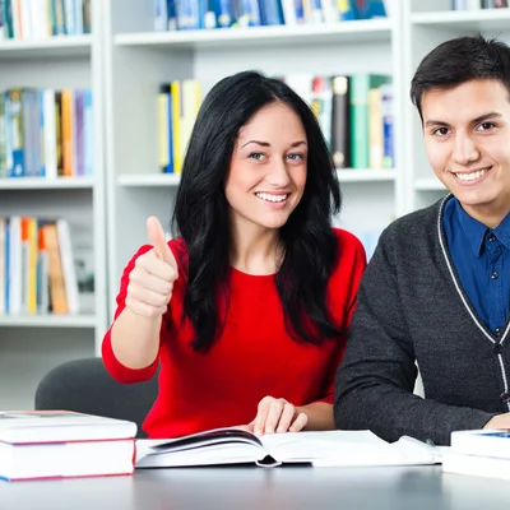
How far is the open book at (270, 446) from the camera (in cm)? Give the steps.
Endpoints: (136, 448), (433, 446)
Actual span ≈ 35.8 cm
Span in pixels = sqrt((433 - 136)^2 + (448 - 446)^2) = 297 px
Focal length ≈ 1670 px
Depth = focal length * actual span / span in pixels = 1670 * 35.8 / 297 = 201.3 cm
